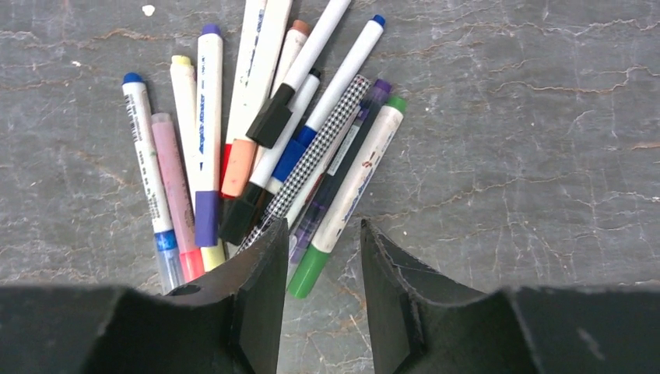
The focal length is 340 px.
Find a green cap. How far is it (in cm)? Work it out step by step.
Position in the image: (314, 259)
Edge pixels: (295, 297), (318, 250)
Size in pixels = sqrt((318 - 295)^2 + (297 - 250)^2) = 52 px
Actual size: about 3.0 cm
Depth = focal length * actual size / size in pixels = 340 * 3.0 / 52 = 19.6 cm
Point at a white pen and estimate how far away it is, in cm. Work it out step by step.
Position in the image: (209, 42)
Edge pixels: (206, 246), (210, 24)
Size in pixels = sqrt((210 - 206)^2 + (246 - 24)^2) = 222 px
Actual size: about 12.2 cm
Depth = focal length * actual size / size in pixels = 340 * 12.2 / 222 = 18.7 cm
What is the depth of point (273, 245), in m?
0.11
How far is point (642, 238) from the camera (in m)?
0.18
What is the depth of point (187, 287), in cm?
7.7
